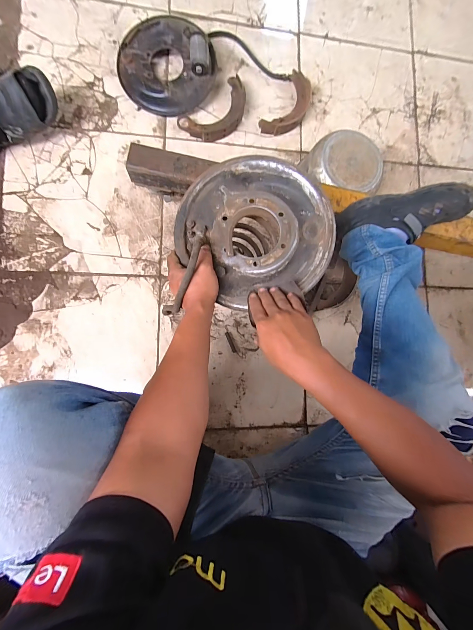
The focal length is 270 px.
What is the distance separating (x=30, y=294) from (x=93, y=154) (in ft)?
1.35

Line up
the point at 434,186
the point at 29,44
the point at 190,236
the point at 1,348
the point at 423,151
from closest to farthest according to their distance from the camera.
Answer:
the point at 190,236, the point at 434,186, the point at 1,348, the point at 29,44, the point at 423,151

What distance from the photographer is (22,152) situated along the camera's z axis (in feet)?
2.35

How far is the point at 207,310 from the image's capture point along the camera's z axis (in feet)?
1.38

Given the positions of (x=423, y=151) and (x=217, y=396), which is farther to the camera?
(x=423, y=151)

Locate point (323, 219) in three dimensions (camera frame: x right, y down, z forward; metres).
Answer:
(0.149, -0.163, 0.470)

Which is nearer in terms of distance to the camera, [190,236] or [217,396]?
[190,236]

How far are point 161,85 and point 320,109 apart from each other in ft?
1.56

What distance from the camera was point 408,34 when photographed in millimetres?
916

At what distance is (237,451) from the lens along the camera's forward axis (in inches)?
28.18

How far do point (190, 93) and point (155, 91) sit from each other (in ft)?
0.30

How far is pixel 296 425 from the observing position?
2.460 feet

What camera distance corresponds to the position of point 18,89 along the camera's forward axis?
62.6cm

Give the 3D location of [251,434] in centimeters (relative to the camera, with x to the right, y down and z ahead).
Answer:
(4.0, 31.8, 73.0)

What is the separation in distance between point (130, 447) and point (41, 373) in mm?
558

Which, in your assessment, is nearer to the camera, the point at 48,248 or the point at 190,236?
the point at 190,236

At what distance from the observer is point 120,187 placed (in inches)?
29.53

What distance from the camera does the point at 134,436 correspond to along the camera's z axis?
10.82 inches

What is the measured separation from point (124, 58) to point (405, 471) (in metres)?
1.08

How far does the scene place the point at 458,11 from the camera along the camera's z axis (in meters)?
0.94

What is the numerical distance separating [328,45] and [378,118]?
28.1 cm

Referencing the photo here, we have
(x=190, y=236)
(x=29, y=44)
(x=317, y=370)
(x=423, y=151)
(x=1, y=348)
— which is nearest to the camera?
(x=317, y=370)

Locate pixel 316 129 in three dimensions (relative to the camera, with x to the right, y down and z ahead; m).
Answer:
(0.247, -0.573, 0.845)
